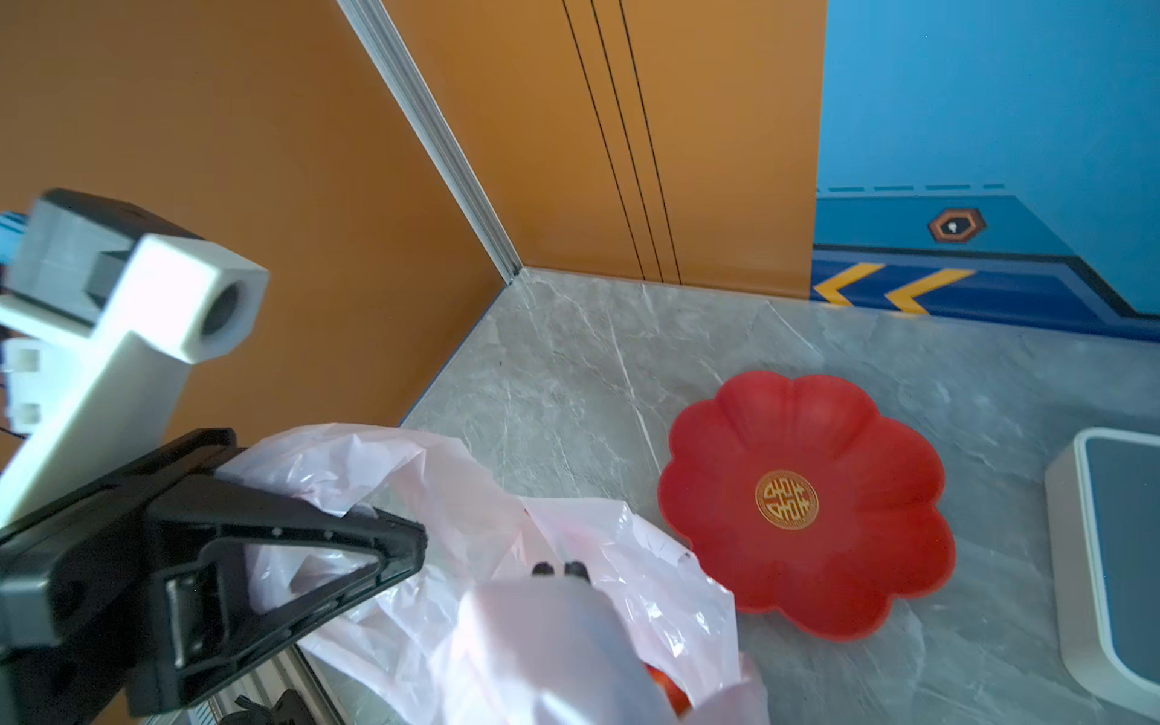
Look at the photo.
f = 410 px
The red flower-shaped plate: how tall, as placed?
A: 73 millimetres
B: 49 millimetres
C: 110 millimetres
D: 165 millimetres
B
